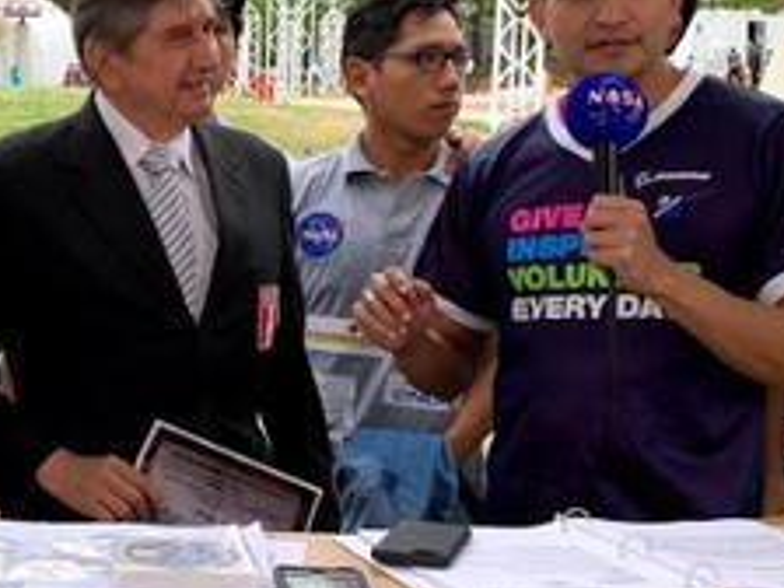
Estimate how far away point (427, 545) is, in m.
2.22
